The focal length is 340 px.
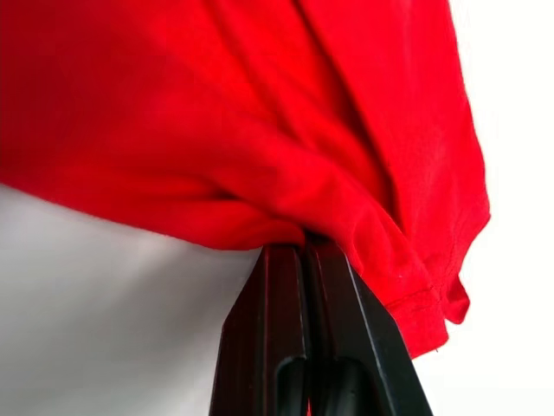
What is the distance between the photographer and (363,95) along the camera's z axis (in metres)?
0.09

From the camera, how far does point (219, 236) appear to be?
0.08 metres

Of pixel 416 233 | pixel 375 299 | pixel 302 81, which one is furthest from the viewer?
pixel 416 233

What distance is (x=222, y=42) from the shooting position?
7.4cm

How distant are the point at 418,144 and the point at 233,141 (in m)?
0.06

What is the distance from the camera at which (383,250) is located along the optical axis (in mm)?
99

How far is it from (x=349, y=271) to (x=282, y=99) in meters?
0.04

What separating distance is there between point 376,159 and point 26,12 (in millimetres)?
98

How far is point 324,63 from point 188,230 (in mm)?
54

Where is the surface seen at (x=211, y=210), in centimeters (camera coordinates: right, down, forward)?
(-1.5, 0.1, 7.7)

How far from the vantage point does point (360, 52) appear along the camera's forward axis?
89 millimetres

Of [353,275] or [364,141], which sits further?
[364,141]

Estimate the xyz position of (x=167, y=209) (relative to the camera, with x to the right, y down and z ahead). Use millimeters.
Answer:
(-24, 1, 76)

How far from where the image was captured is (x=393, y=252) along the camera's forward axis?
0.10 meters

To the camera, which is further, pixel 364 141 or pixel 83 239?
pixel 364 141

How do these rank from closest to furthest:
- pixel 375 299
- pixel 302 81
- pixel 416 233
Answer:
pixel 375 299 < pixel 302 81 < pixel 416 233

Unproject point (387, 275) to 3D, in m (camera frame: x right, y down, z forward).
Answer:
(0.034, 0.021, 0.105)

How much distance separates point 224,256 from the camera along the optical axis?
0.08m

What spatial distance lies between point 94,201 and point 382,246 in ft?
0.25

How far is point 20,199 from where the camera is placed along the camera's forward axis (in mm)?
69

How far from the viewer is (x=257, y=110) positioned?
81 mm

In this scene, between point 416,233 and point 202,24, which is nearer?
point 202,24
